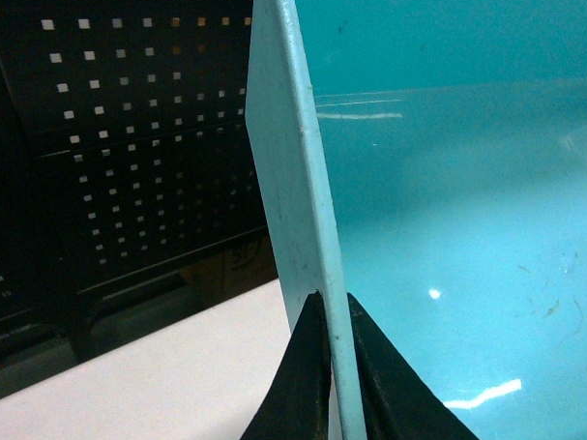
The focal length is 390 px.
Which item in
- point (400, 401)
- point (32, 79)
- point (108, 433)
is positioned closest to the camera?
point (400, 401)

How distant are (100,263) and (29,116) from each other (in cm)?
27.0

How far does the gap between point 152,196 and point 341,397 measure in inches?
24.09

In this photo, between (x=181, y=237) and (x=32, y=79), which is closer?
(x=32, y=79)

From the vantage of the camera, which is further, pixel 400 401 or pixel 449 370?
pixel 449 370

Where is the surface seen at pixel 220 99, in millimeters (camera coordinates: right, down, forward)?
(-110, -181, 587)

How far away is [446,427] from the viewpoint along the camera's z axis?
61 mm

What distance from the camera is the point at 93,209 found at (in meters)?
0.581

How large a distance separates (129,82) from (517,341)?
0.502m

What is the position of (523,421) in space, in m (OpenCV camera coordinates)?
(0.098, 0.086, 0.163)

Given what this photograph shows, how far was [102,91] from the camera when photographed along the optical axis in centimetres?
48.4

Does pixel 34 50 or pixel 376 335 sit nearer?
pixel 376 335

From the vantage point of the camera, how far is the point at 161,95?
1.748ft

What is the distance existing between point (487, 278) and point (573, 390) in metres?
0.060

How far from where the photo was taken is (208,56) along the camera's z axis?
532 millimetres

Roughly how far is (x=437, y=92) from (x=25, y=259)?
0.595 m

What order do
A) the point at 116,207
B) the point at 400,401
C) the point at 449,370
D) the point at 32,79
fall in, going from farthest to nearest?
the point at 116,207 > the point at 32,79 > the point at 449,370 > the point at 400,401

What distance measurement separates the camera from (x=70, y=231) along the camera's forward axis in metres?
0.581

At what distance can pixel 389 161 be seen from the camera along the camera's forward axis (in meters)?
0.180

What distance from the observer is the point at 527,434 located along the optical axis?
161mm

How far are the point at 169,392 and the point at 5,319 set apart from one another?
37.9 cm

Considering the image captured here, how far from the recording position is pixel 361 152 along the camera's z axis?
0.576 feet

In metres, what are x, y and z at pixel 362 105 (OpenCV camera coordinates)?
(0.030, -0.050, 0.173)
